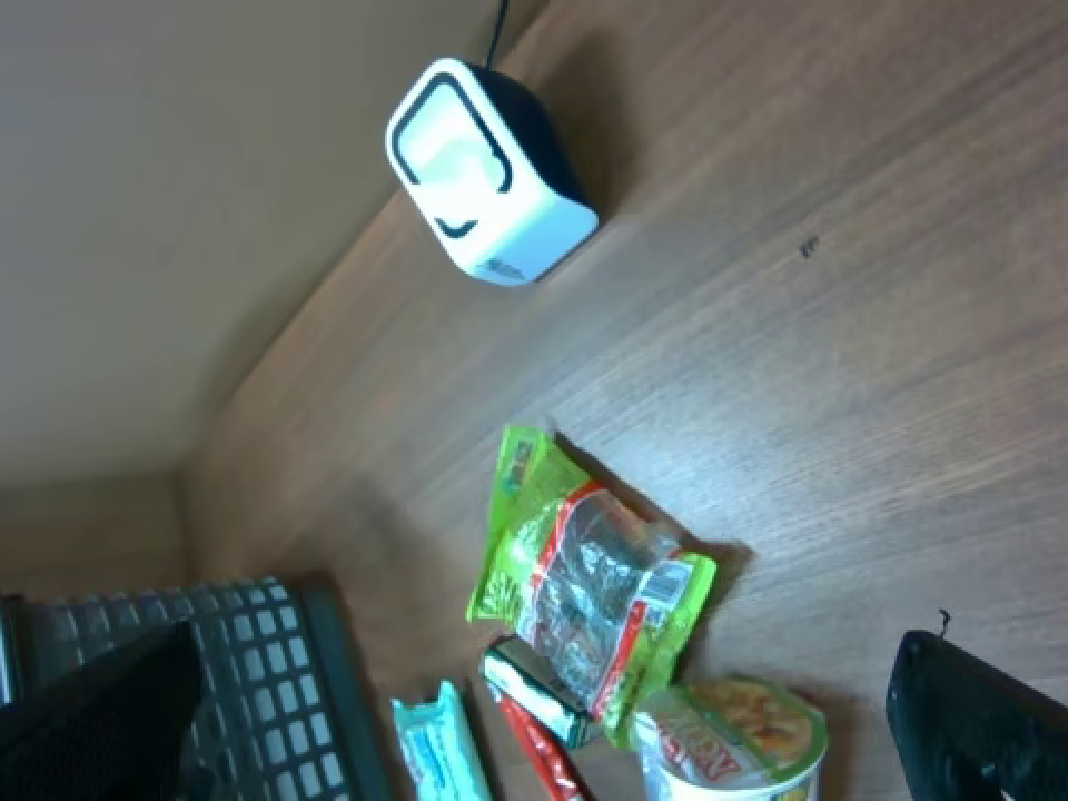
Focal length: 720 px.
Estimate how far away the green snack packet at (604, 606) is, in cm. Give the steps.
Actual size ≈ 15.3 cm
Endpoints: (490, 517), (676, 662)
Apparent size = sqrt((676 - 490)^2 + (662 - 517)^2) = 236 px
Depth = focal length * actual size / apparent size = 720 * 15.3 / 236 = 46.7 cm
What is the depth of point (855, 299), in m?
0.35
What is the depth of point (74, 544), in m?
0.94
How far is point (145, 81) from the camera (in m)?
0.44
